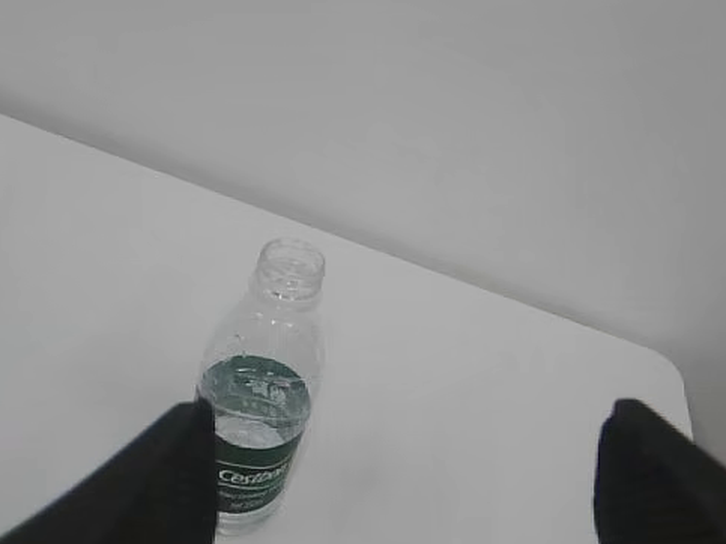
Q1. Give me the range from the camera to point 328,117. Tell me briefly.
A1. About 613 millimetres from the camera.

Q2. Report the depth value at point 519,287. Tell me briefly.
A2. 661 millimetres.

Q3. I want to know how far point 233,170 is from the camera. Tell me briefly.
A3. 671 millimetres, roughly.

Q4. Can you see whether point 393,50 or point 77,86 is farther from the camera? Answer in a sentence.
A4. I'd go with point 77,86.

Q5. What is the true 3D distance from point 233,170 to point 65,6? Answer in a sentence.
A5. I'd say 183 millimetres.

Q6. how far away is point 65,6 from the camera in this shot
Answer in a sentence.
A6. Point 65,6 sits about 620 millimetres away.

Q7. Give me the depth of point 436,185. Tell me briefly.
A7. Around 623 millimetres.

